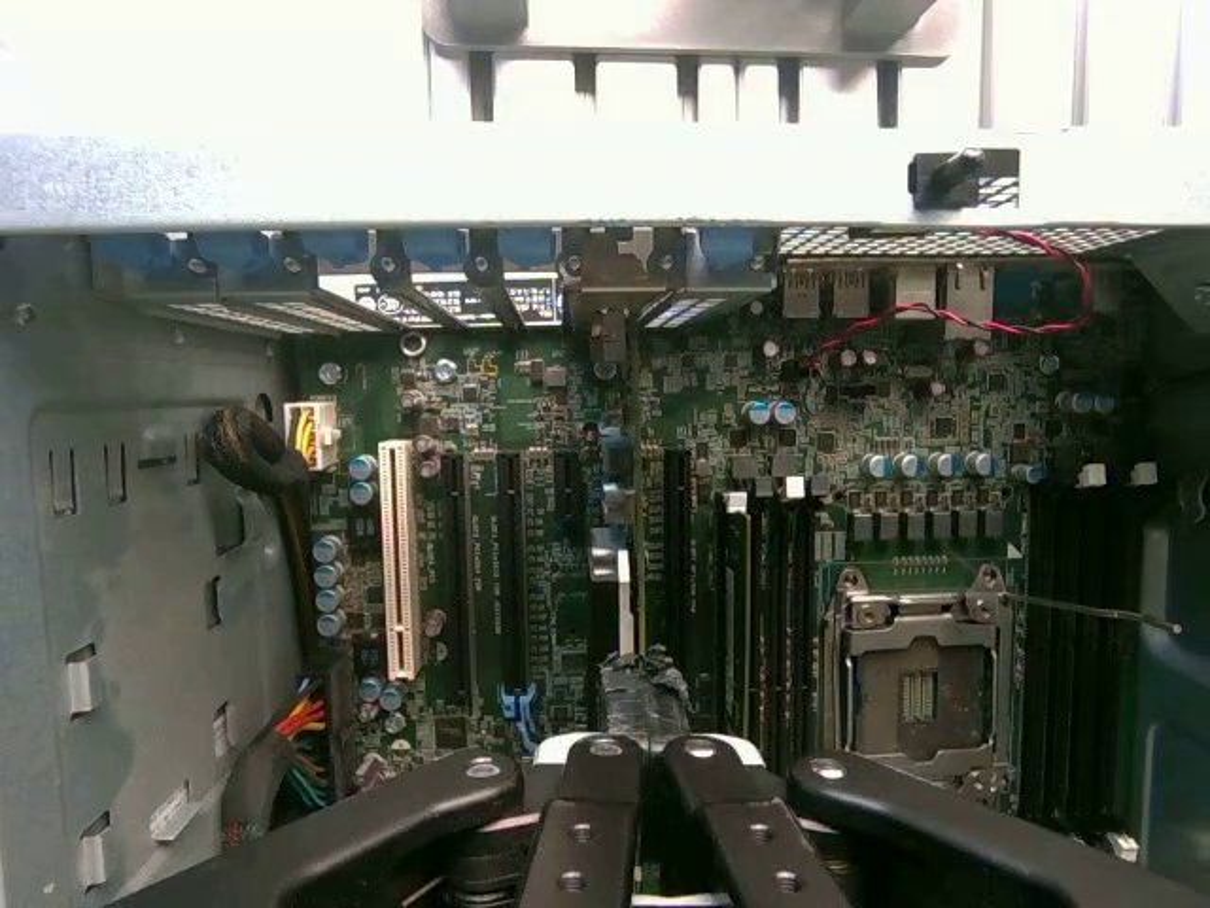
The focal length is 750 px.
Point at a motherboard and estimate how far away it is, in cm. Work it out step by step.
Pixel: (770, 500)
Opposite edges: (313, 513), (1029, 539)
Size in the image = sqrt((1029 - 313)^2 + (539 - 513)^2) = 716 px
True size: about 27.3 cm
Depth = focal length * true size / size in the image = 750 * 27.3 / 716 = 28.6 cm
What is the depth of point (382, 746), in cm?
28.1
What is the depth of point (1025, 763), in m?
0.29
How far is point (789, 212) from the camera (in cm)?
12.5
